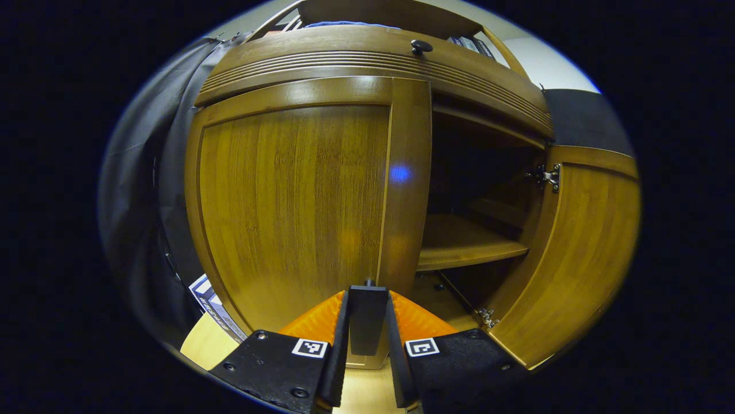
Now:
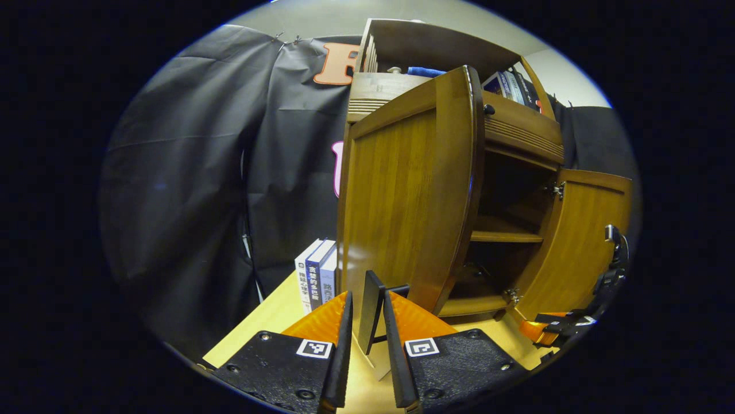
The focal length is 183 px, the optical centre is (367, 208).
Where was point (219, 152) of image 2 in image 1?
[131, 166]
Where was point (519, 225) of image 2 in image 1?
[490, 229]
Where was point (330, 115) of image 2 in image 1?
hidden
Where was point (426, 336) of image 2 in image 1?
on the gripper
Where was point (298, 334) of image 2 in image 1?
on the gripper
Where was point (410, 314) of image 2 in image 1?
on the gripper
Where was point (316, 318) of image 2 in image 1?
on the gripper
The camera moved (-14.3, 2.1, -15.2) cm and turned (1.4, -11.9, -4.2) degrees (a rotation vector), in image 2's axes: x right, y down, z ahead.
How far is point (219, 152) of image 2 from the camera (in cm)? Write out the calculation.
Same point in image 1: (131, 166)
Lens distortion: too large to triangulate
Estimated depth: about 39.7 cm
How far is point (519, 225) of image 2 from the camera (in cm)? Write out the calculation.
Same point in image 1: (490, 229)
Lens distortion: too large to triangulate
Estimated depth: about 43.5 cm
